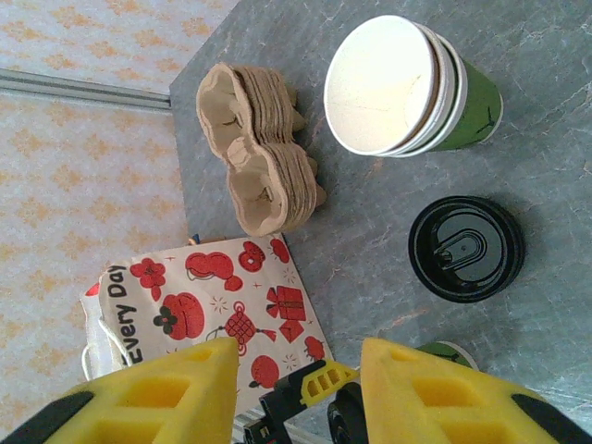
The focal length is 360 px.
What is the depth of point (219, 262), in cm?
46.7
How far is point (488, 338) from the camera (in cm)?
33.2
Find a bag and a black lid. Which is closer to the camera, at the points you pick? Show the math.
Bag: at (167, 301), depth ≈ 40.5 cm
Black lid: at (467, 250), depth ≈ 31.0 cm
Comparison: 31.0 < 40.5
Closer to the camera: black lid
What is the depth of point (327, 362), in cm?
28.2
